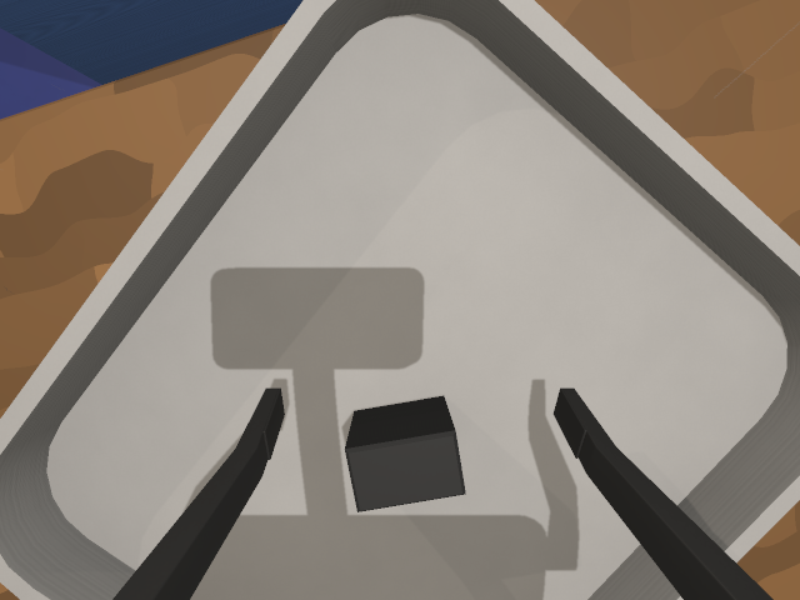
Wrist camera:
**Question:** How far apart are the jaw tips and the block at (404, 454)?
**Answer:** 0.8 inches.

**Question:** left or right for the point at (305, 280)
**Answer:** Left.

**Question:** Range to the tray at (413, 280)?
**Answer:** 6.9 inches.

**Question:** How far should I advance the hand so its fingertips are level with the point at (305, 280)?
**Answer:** 1.6 inches.

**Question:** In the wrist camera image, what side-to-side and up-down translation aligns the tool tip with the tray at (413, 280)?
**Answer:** 0.1 inches to the left and 1.3 inches up.

